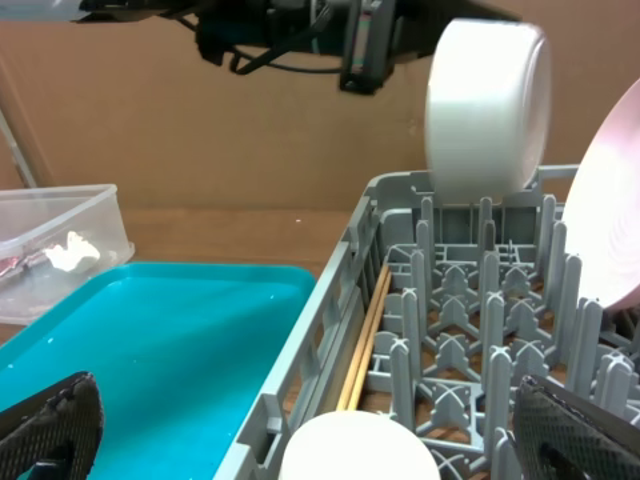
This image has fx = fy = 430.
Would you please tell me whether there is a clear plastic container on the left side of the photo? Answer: Yes, there is.
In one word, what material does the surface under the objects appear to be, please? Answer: Wood
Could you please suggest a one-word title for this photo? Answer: Dishrack
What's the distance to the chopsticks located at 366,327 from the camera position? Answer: 354mm.
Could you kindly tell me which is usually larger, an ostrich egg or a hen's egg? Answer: An ostrich egg
